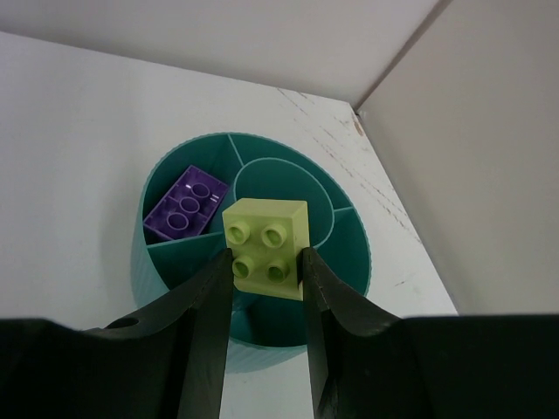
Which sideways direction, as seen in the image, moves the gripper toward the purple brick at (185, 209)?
left
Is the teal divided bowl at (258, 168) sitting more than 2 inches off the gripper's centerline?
no
